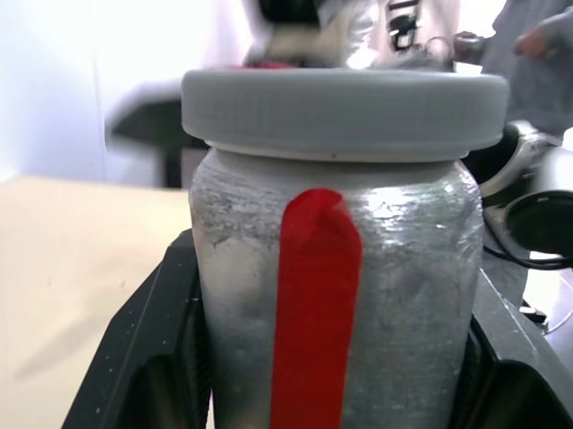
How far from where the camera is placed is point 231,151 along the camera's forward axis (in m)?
0.06

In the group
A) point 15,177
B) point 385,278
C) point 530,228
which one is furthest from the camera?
point 15,177

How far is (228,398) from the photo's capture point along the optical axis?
67 mm

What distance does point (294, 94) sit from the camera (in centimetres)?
5.5

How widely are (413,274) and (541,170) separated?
0.29 m

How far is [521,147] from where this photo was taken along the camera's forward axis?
0.983 ft

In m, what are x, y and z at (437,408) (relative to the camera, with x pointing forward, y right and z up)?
(0.064, 0.024, -0.031)

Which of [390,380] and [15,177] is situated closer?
[390,380]

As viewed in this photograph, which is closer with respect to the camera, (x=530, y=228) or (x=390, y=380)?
(x=390, y=380)

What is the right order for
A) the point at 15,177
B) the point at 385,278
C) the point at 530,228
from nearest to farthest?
the point at 385,278 < the point at 530,228 < the point at 15,177

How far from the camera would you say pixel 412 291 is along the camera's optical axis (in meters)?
0.06

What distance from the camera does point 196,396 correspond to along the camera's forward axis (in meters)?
0.06

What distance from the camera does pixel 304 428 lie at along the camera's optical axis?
61 mm

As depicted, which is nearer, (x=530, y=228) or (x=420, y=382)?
(x=420, y=382)

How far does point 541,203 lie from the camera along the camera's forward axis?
28.6 cm

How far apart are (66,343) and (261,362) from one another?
360 millimetres

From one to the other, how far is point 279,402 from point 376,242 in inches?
1.12

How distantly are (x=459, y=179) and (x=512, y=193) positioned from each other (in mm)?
280

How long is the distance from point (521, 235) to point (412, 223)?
29.0 centimetres

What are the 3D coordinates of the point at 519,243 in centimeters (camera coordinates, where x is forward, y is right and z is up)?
(30.9, 17.7, -2.2)

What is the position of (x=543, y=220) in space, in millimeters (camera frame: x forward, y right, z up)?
(289, 183, -4)

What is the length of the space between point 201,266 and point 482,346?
4.5cm

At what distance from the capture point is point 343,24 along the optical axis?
0.17m
